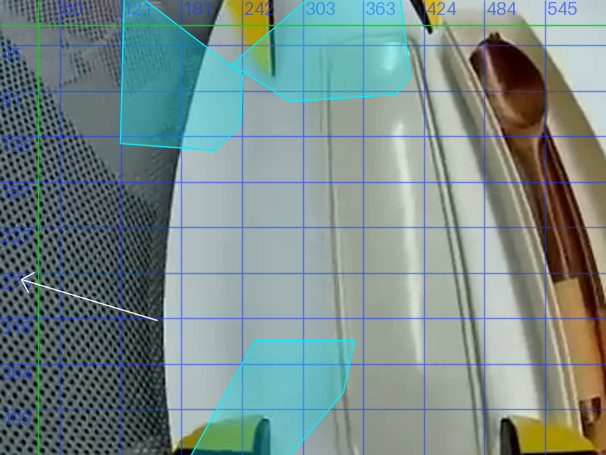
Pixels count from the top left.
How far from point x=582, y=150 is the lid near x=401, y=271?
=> The straight-line distance between the lid near x=401, y=271 and point x=582, y=150 is 0.102 m.
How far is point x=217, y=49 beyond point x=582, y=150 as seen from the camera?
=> The range offset of point x=217, y=49 beyond point x=582, y=150 is 0.107 m.
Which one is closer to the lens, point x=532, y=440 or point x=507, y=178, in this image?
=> From the camera's viewpoint, the closer of point x=532, y=440 and point x=507, y=178 is point x=532, y=440.
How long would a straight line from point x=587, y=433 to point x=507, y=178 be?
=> The distance from point x=587, y=433 to point x=507, y=178 is 0.106 m.
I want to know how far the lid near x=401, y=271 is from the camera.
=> The lid near x=401, y=271 has a depth from the camera of 0.139 m.
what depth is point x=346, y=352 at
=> Point x=346, y=352 lies at roughly 0.131 m from the camera.
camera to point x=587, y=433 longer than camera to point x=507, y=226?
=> no
